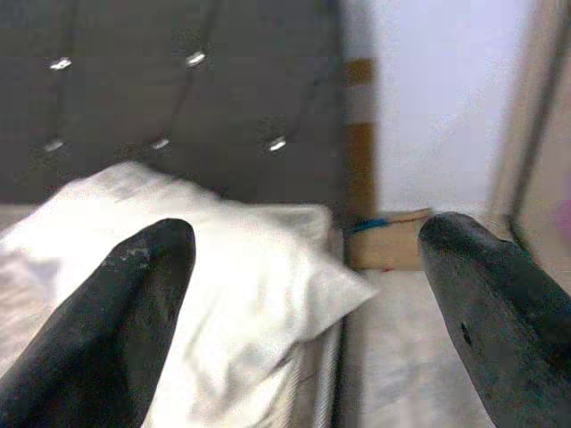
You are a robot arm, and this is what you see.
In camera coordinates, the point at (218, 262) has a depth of 51.3 cm.
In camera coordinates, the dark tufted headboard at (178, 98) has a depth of 75.2 cm.
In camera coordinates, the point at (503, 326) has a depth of 6.4 cm.
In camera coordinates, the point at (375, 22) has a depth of 94.4 cm.
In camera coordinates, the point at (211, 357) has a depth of 45.1 cm.
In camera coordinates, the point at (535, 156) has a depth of 94.3 cm.
